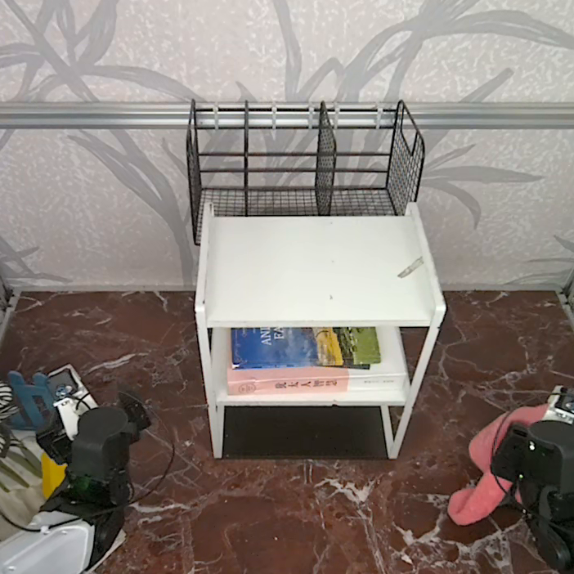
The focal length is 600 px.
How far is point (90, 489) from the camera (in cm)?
68.9
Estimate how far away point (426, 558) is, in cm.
88.6
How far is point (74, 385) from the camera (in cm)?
76.5
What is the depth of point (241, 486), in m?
0.959
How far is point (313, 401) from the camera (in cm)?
85.7
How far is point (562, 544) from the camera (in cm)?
61.6
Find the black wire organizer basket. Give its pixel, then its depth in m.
(350, 154), 1.053 m
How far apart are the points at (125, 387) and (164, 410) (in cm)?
9.2
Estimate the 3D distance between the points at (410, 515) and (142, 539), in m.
0.411
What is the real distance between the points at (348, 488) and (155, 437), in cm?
33.3
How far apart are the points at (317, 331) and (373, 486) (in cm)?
27.9
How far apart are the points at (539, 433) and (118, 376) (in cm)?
71.8
